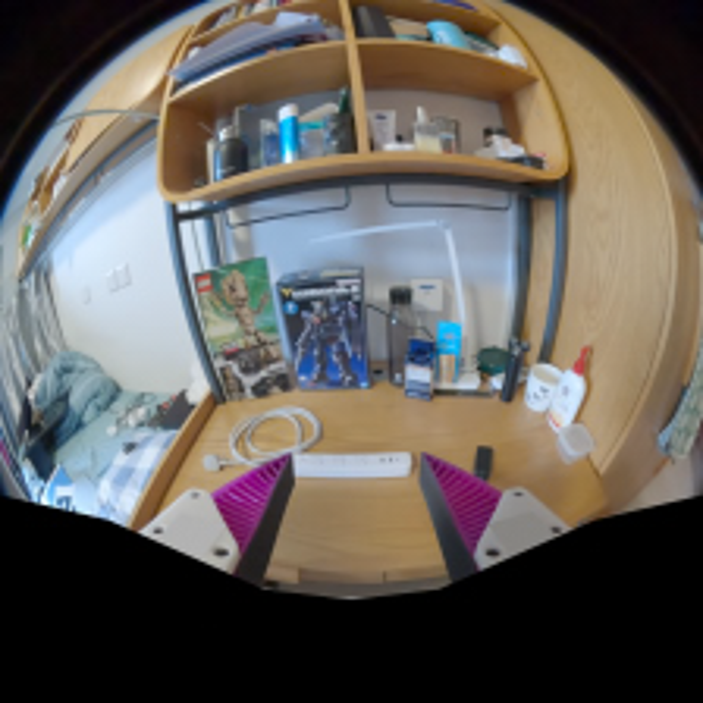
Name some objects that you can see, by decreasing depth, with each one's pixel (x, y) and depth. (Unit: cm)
- white desk lamp: [466, 378], 67.4 cm
- blue small box: [418, 375], 62.7 cm
- blue robot model box: [324, 318], 62.1 cm
- blue small box: [447, 334], 61.1 cm
- white mug: [541, 381], 51.5 cm
- white power strip: [359, 462], 47.6 cm
- white spray bottle: [569, 393], 43.0 cm
- black remote control: [484, 456], 42.6 cm
- black cylindrical bottle: [230, 149], 38.6 cm
- blue spray can: [290, 139], 37.3 cm

